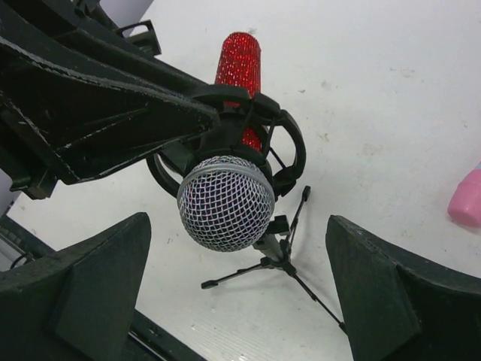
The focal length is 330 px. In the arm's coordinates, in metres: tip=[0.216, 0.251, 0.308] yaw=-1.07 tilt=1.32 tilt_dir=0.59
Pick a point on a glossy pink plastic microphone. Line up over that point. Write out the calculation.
Glossy pink plastic microphone: at (479, 192)
Going straight down, the gripper lands at: (242, 223)
Error right in the image ≈ 0.193 m
Error up in the image ≈ 0.094 m
Image right, in the arm's axes = (cos(yaw), sin(yaw)) = (cos(-1.07), sin(-1.07)) = (0.480, -0.877)
Image up, in the arm's axes = (-sin(yaw), cos(yaw)) = (0.877, 0.480)
Move = error right * image right + error up * image up = 0.193 * (0.480, -0.877) + 0.094 * (0.877, 0.480) = (0.175, -0.124) m
New position = tip + move = (0.216, 0.251) + (0.175, -0.124) = (0.391, 0.127) m
Length of the move = sqrt(0.175^2 + (-0.124)^2) = 0.214 m
Lined up before moving (within 0.02 m)? 0.214 >= 0.02, so no
